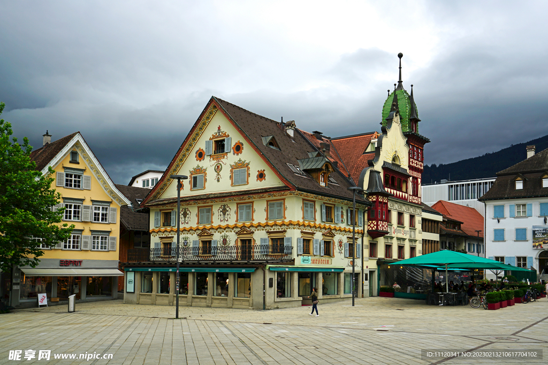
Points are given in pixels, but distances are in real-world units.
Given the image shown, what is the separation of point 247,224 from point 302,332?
65.6ft

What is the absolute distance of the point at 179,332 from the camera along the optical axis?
75.5ft

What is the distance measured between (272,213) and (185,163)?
1100cm

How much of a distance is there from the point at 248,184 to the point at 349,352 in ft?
87.0

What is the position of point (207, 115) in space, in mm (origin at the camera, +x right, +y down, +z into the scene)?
(-5741, -5857, 46219)

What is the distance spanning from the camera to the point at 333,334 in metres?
22.1

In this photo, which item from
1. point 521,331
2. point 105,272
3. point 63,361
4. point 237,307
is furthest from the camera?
point 105,272

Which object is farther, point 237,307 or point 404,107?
point 404,107

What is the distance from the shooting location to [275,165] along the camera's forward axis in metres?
39.9

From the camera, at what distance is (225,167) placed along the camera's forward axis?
146 feet

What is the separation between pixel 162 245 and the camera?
48.8 metres

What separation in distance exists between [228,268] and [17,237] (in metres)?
14.5

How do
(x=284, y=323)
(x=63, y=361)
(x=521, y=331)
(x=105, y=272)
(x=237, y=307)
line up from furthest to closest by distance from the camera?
(x=105, y=272) → (x=237, y=307) → (x=284, y=323) → (x=521, y=331) → (x=63, y=361)

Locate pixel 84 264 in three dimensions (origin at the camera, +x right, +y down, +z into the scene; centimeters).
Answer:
(-1668, 725, 4678)

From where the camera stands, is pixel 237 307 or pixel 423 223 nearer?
pixel 237 307

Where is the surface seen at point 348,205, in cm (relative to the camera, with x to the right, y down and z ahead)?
(647, 199, 4612)

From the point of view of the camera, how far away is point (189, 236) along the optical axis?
153ft

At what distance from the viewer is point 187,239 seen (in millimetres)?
46531

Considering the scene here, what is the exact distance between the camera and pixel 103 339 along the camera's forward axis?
2097 cm

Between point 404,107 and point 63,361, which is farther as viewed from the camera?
point 404,107

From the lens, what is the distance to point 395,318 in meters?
29.0

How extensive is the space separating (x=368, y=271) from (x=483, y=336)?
94.0 ft

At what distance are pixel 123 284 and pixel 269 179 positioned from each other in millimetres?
19384
